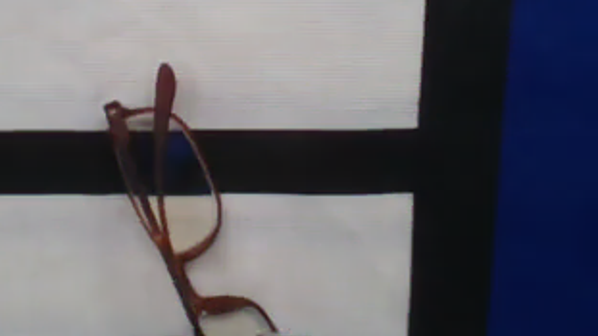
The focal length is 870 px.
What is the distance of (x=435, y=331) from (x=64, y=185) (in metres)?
0.130

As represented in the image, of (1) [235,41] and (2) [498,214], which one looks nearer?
(1) [235,41]

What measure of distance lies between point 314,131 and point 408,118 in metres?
0.029

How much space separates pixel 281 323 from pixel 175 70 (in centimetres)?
9.1

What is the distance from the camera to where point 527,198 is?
0.284m

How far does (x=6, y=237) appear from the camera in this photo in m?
0.271

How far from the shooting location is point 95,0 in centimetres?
25.1

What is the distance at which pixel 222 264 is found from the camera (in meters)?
0.281

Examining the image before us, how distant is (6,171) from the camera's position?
26.4 centimetres

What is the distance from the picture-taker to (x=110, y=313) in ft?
0.926

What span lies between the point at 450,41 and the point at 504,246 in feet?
0.231

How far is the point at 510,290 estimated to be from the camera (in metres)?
0.293

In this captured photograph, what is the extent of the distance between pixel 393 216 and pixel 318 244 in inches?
1.01

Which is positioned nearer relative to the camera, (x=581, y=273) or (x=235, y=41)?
(x=235, y=41)

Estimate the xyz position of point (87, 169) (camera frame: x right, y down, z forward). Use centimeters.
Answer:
(-6.6, 0.1, 26.7)

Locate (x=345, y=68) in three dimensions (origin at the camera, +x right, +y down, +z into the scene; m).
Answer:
(0.014, -0.031, 0.265)

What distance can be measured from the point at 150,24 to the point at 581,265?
0.159 meters

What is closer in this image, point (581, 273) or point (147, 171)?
point (147, 171)

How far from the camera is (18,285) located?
10.86 inches

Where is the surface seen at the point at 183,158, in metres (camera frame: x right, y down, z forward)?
(-0.036, -0.003, 0.269)

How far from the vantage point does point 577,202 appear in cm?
28.6
